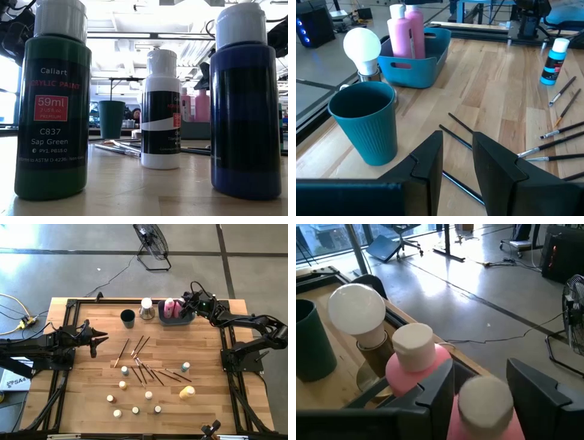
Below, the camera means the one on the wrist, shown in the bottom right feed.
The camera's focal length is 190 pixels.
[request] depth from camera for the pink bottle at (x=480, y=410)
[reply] 78 millimeters.
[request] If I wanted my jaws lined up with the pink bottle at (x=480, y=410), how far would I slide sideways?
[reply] 4 millimeters left.
